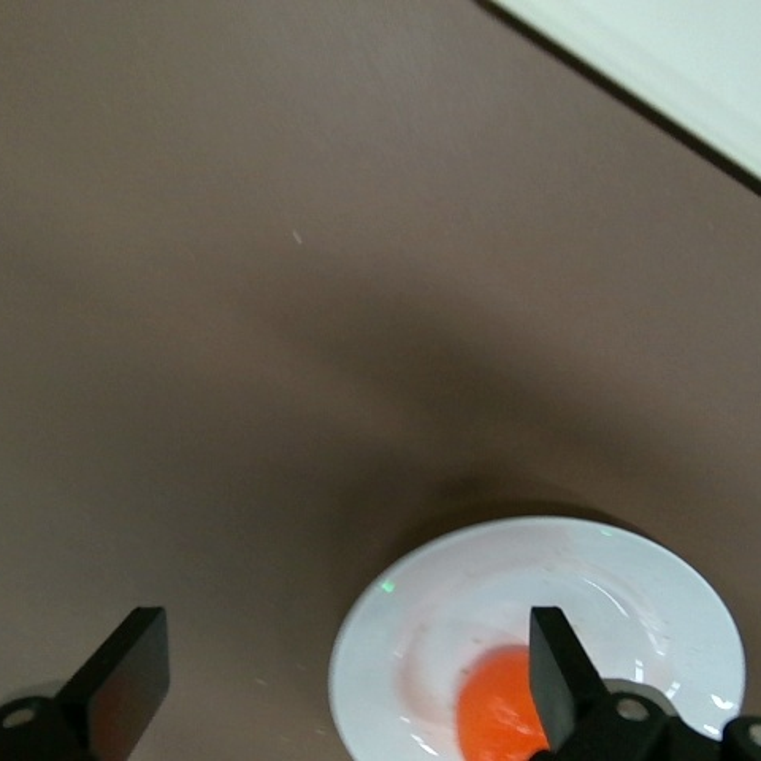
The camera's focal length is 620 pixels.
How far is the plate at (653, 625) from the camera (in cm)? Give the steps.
True span ≈ 21.2 cm
Edge pixels: (333, 653), (731, 618)
Span in the image = √((731 - 333)² + (653 - 618)²) = 400 px
Depth = focal length · true span / span in the image = 620 · 21.2 / 400 = 32.9 cm
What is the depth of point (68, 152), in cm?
28.7
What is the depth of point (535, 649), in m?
0.144
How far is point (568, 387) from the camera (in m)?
0.316
